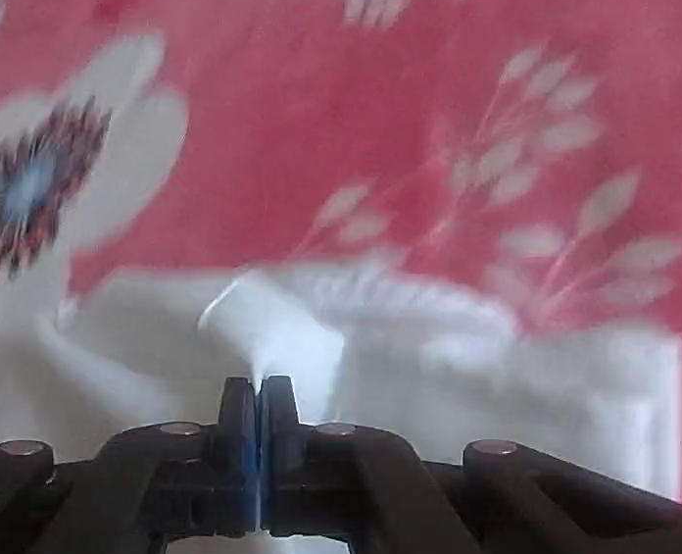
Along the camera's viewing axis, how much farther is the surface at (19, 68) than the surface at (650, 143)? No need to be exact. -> 0.35 meters
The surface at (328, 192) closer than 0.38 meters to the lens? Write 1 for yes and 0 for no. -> 1
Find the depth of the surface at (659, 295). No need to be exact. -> 0.20 meters
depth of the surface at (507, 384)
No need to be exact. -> 0.16 meters
